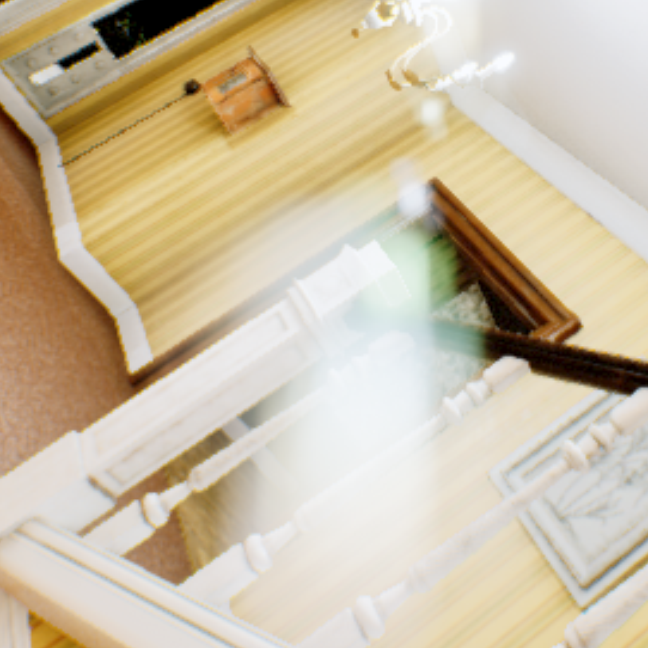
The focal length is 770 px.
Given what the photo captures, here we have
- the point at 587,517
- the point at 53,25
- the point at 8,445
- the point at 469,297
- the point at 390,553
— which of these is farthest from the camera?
the point at 469,297

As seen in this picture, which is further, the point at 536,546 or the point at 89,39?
the point at 89,39

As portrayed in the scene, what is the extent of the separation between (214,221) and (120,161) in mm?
933

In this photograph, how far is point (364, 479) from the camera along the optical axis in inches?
92.2

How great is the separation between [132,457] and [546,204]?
10.4 feet

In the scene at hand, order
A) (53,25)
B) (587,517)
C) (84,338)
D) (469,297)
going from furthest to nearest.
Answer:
(469,297) → (53,25) → (84,338) → (587,517)

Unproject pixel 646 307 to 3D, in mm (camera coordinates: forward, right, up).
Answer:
(4129, 1793, 99)

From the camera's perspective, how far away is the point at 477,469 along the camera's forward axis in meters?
4.06

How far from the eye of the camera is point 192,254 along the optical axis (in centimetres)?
585

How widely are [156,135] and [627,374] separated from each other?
15.5ft

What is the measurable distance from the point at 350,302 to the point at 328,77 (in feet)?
11.1

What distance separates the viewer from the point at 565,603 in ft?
11.6

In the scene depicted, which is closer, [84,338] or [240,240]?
[84,338]

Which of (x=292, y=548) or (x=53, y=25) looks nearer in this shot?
(x=292, y=548)

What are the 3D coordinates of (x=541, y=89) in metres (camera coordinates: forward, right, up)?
(4.59, 1.40, 1.50)

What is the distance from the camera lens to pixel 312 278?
2790mm

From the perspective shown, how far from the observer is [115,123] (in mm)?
6390

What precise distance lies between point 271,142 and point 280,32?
1.44 m

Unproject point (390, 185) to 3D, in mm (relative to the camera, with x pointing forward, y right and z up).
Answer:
(5580, 507, 1044)

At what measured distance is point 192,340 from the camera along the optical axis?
5.35 meters

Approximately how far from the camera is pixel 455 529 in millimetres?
3946

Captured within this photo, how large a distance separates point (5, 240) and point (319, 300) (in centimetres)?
269

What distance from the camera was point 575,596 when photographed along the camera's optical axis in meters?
3.51
